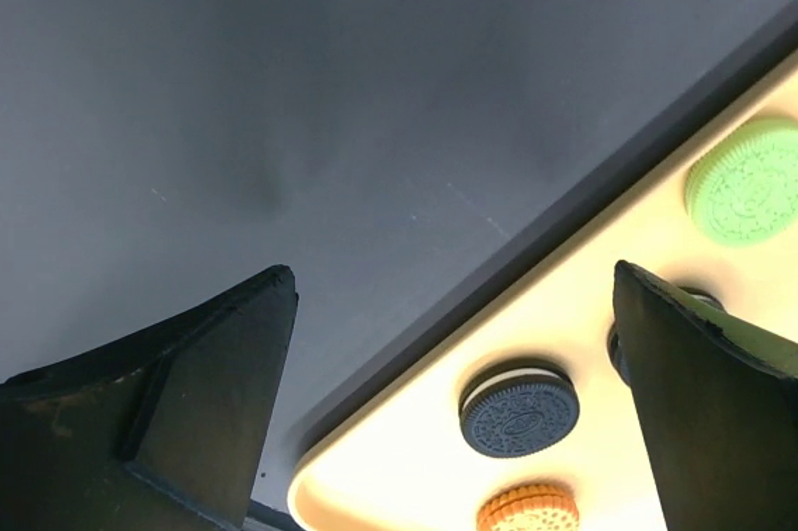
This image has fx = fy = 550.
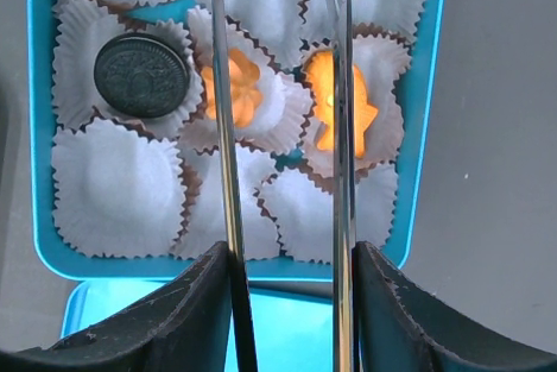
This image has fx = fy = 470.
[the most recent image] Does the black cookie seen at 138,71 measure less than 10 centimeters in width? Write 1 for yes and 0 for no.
1
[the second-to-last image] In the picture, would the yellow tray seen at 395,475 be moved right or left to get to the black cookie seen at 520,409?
right
